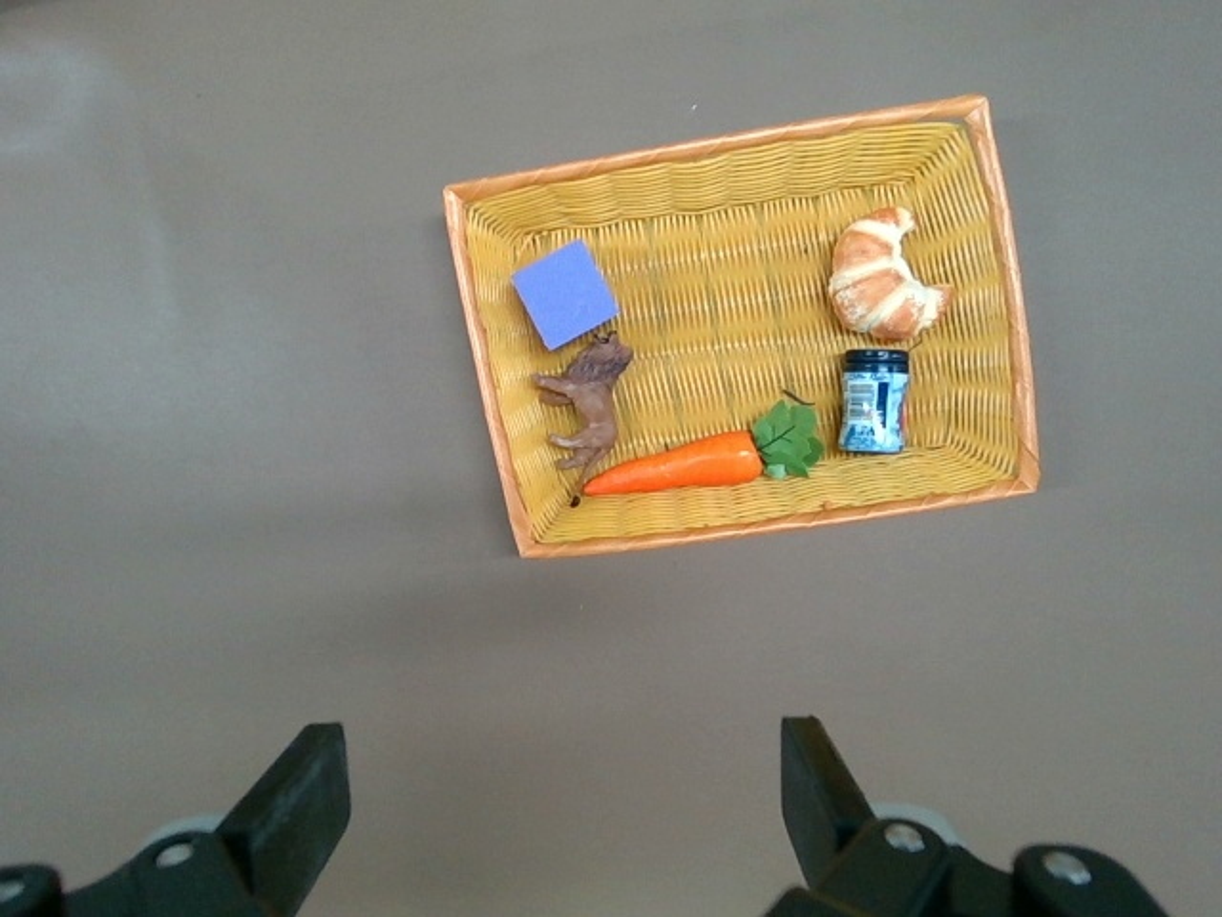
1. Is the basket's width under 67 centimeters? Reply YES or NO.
YES
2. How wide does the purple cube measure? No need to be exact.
About 6 centimeters
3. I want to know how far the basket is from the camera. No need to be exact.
About 59 centimeters
